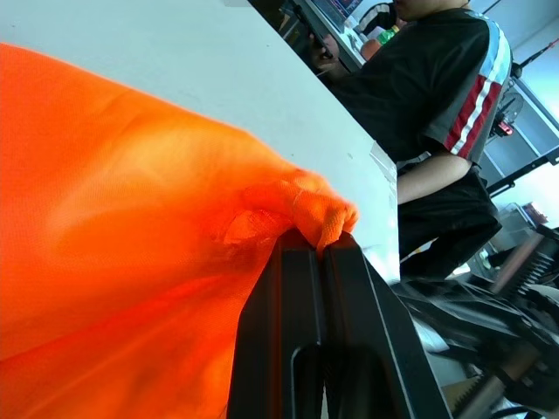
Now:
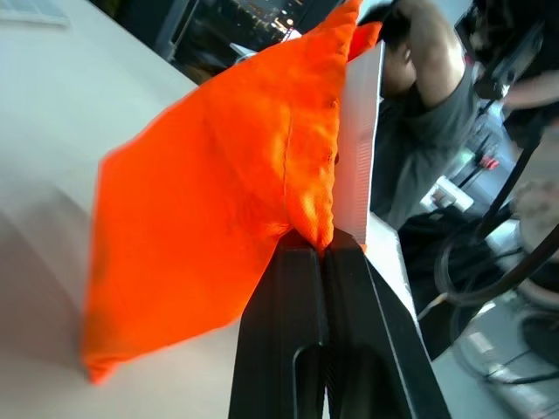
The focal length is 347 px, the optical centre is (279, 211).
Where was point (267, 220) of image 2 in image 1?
moved
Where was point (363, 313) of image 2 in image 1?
on the gripper
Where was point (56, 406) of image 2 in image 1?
out of view
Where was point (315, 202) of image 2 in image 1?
moved
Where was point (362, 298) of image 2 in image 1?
on the gripper
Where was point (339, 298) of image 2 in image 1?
on the gripper
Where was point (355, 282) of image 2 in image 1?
on the gripper
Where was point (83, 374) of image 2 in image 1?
out of view
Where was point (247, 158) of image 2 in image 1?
moved
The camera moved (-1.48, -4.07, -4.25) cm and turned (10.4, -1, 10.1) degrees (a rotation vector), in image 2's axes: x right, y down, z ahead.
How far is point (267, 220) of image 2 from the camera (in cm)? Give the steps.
Match in image 1: it moved, so can't triangulate
Estimated depth ≈ 9.5 cm
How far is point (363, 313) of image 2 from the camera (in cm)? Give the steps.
Match in image 1: it moves with the camera, so can't triangulate
Estimated depth ≈ 6.2 cm
